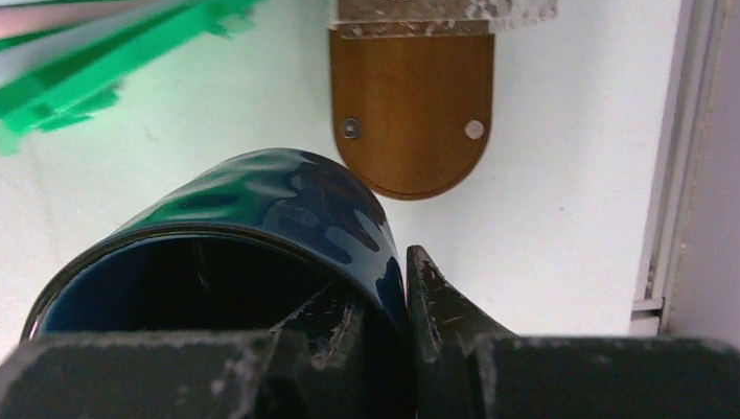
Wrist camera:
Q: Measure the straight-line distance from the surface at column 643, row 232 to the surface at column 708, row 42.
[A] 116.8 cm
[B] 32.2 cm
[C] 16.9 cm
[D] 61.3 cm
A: [C]
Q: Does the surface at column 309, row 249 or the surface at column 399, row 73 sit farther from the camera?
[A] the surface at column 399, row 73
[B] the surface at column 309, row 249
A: [A]
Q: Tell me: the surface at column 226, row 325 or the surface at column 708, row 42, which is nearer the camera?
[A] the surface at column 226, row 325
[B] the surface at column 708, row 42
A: [A]
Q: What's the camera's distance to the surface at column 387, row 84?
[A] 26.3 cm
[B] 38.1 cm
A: [A]
